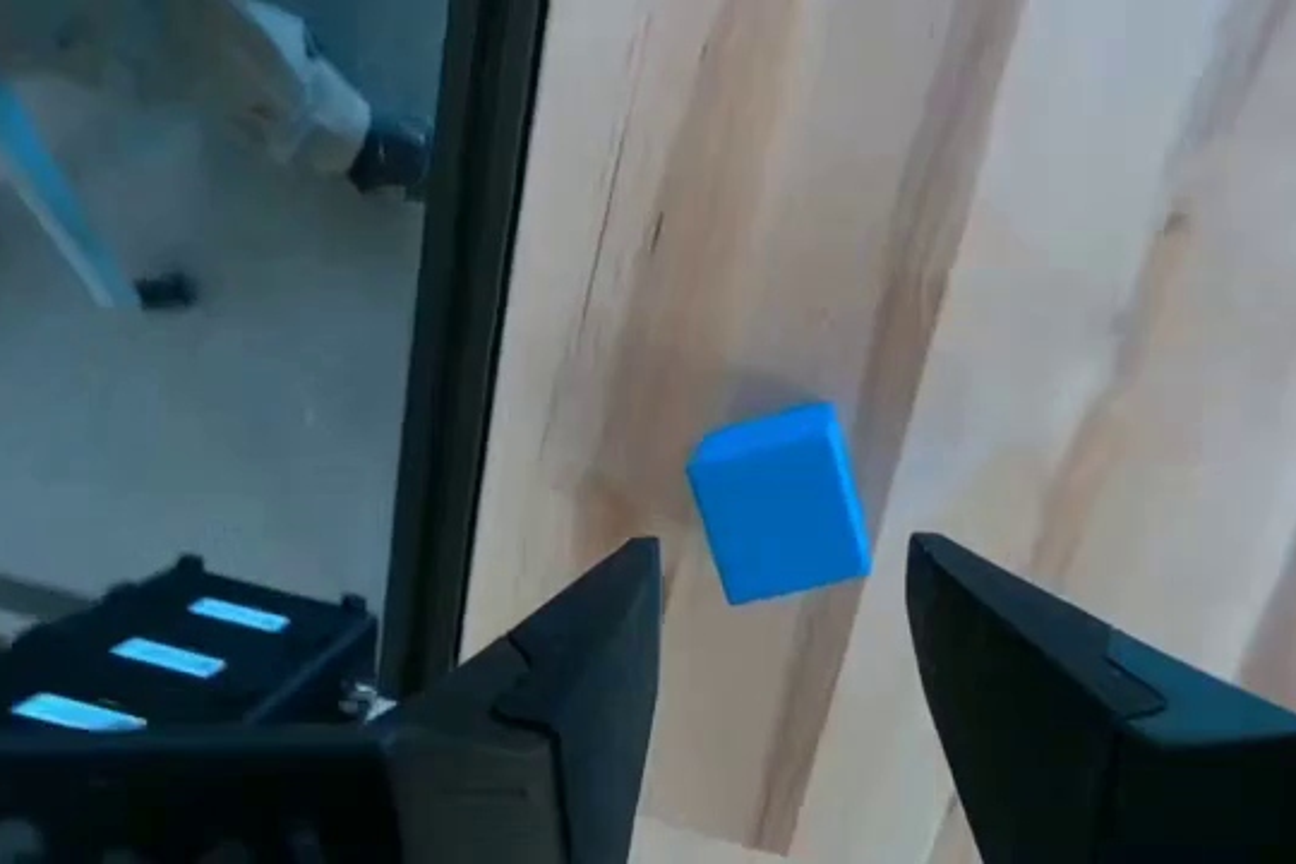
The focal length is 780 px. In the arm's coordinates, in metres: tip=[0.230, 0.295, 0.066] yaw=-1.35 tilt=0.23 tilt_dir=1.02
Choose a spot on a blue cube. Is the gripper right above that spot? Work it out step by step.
Blue cube: pixel (781, 500)
Where the gripper would land: (810, 485)
Gap right in the picture ≈ -0.005 m
Gap up in the picture ≈ -0.004 m
Picture right, in the arm's axes = (cos(yaw), sin(yaw)) = (cos(-1.35), sin(-1.35)) = (0.219, -0.976)
Picture up, in the arm's axes = (-sin(yaw), cos(yaw)) = (0.976, 0.219)
Move = gap right × picture right + gap up × picture up = -0.005 × (0.219, -0.976) + (-0.004) × (0.976, 0.219) = (-0.005, 0.004) m
Goal = tip + move = (0.230, 0.295) + (-0.005, 0.004) = (0.225, 0.299) m
Distance to move = √((-0.005)² + 0.004²) = 0.006 m
Lined up (within 0.02 m)? 0.006 < 0.02, so yes
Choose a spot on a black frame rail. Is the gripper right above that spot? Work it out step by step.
Black frame rail: pixel (476, 361)
Where the gripper would land: (810, 485)
Gap right in the picture ≈ -0.082 m
Gap up in the picture ≈ 0.019 m
Picture right, in the arm's axes = (cos(yaw), sin(yaw)) = (cos(-1.35), sin(-1.35)) = (0.219, -0.976)
Picture up, in the arm's axes = (-sin(yaw), cos(yaw)) = (0.976, 0.219)
Move = gap right × picture right + gap up × picture up = -0.082 × (0.219, -0.976) + 0.019 × (0.976, 0.219) = (0.001, 0.084) m
Goal = tip + move = (0.230, 0.295) + (0.001, 0.084) = (0.231, 0.379) m
Distance to move = √(0.001² + 0.084²) = 0.084 m
Lined up (within 0.02 m)? 0.084 ≥ 0.02, so no
